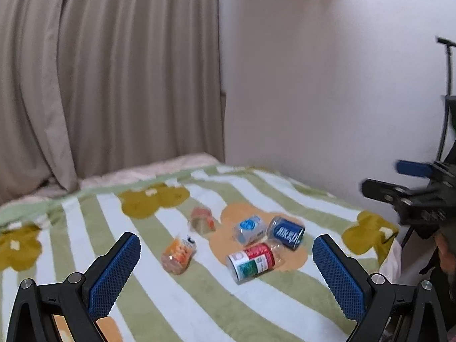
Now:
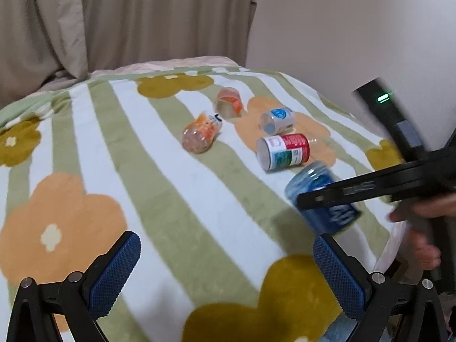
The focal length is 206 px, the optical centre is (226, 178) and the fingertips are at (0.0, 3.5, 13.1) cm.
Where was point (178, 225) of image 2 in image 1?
[162, 339]
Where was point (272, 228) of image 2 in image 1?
[241, 336]
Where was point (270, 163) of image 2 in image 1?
[237, 276]
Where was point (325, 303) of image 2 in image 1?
out of view
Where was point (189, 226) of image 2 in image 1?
[170, 339]
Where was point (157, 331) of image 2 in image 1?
out of view
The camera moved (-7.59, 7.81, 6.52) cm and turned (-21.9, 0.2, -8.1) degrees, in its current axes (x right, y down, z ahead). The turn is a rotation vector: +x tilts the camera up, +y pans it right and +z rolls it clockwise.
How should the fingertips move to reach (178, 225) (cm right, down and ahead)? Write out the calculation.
Same point in image 1: (162, 339)
Lens distortion: too large to triangulate
Depth by eye ~ 28.1 cm
Right of the camera ~ -6.9 cm
Down from the camera ~ 6.7 cm
From the fingertips = (right, down, depth) - fingertips = (-6.9, 6.7, 28.1) - (0.0, 3.5, 13.1) = (-6.9, 3.2, 15.0) cm
If I closed now, would that point be between the fingertips? no
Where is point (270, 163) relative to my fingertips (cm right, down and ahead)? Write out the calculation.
Same point in image 1: (237, 276)
Lens distortion: small
With the camera's turn undone = (237, 276) rotated by (21.9, -0.2, 8.1) degrees = (228, 191)
Shift in x = 228 - 270 = -42 px
Pixels from centre = 228 - 226 = 2 px
Depth = (focal length * move right - pixels from centre * move ahead) / shift = (206 * (-7.59) - 2 * 6.52) / (-42) = (-1563.54 - 13.04) / (-42) = -1576.58 / (-42) = 37.5 cm
Right of the camera = (x - centre x) * depth / focal length = (270 - 226) * 37.5 / 206 = 8.0 cm
Down from the camera = (y - centre y) * depth / focal length = (163 - 178) * 37.5 / 206 = -2.7 cm
From the fingertips = (right, down, depth) - fingertips = (8.0, -2.7, 37.5) - (0.0, 3.5, 13.1) = (8.0, -6.2, 24.4) cm
If I closed now, would that point be between the fingertips? no
